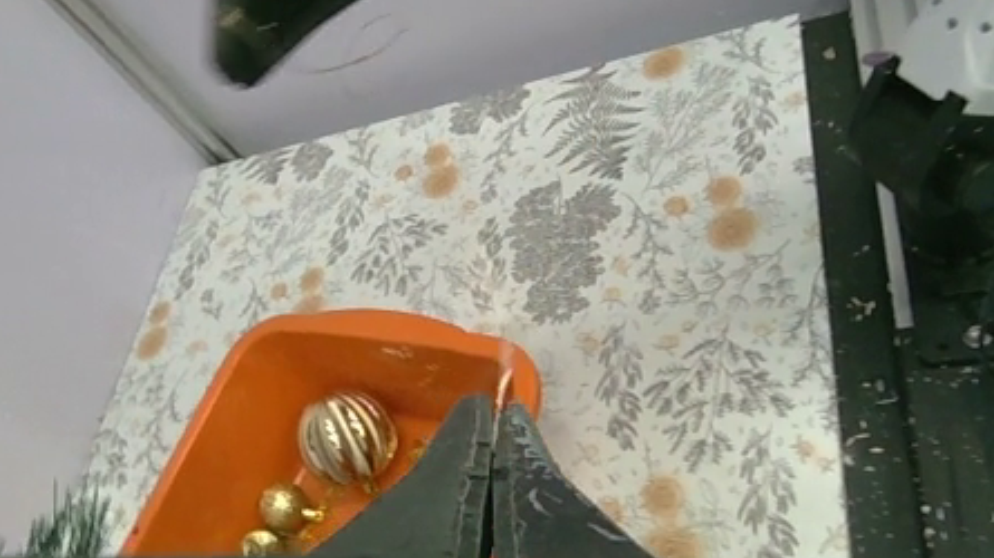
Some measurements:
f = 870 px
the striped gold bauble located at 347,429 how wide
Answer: 7.3 cm.
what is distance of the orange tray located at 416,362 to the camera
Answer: 62.8 cm.
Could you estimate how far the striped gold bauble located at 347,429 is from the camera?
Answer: 64.1 cm.
